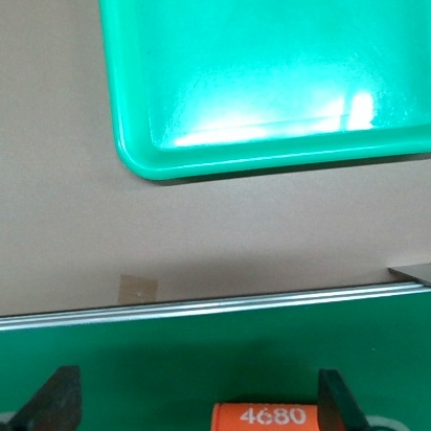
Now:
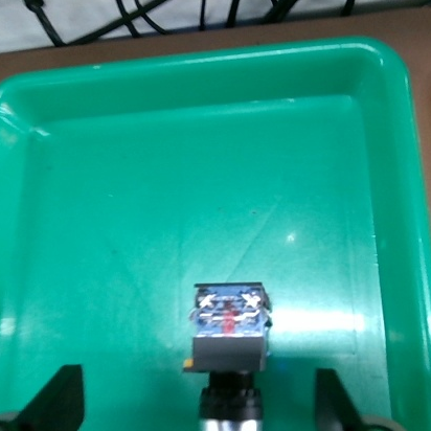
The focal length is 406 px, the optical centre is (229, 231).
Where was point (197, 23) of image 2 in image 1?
out of view
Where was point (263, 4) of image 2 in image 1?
out of view
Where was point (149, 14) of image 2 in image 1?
out of view
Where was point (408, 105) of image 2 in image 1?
out of view
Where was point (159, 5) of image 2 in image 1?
out of view
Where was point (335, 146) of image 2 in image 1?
out of view
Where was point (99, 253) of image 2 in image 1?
out of view
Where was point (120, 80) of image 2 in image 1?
out of view
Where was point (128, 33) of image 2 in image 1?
out of view
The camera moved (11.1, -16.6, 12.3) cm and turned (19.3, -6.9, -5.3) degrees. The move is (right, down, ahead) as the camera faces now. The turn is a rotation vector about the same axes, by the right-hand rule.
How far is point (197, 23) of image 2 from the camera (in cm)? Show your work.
Match in image 1: out of view, so can't triangulate
Depth ≈ 27.2 cm
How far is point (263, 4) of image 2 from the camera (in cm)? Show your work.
Match in image 1: out of view, so can't triangulate
Depth ≈ 26.6 cm
